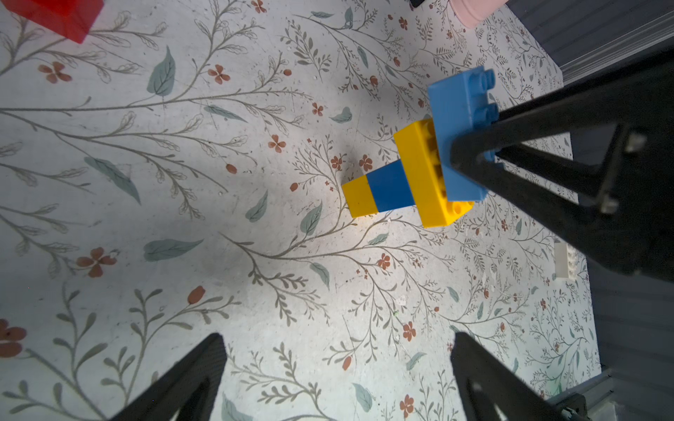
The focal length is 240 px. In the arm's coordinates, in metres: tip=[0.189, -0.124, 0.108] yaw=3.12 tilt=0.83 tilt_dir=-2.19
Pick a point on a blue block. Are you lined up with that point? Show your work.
Blue block: at (387, 180)
Going straight down, the gripper lands at: (268, 304)
Gap right in the image: about 0.069 m
Gap up in the image: about 0.086 m
Image right, in the arm's axes = (cos(yaw), sin(yaw)) = (cos(3.12), sin(3.12)) = (-1.000, 0.022)
Image up, in the arm's axes = (-sin(yaw), cos(yaw)) = (-0.022, -1.000)
Move = gap right * image right + gap up * image up = 0.069 * (-1.000, 0.022) + 0.086 * (-0.022, -1.000) = (-0.071, -0.084) m
Target = tip + move = (0.189, -0.124) + (-0.071, -0.084) = (0.118, -0.208) m
Distance to move = sqrt((-0.071)^2 + (-0.084)^2) = 0.110 m
Lined up (within 0.02 m)? 0.110 >= 0.02, so no
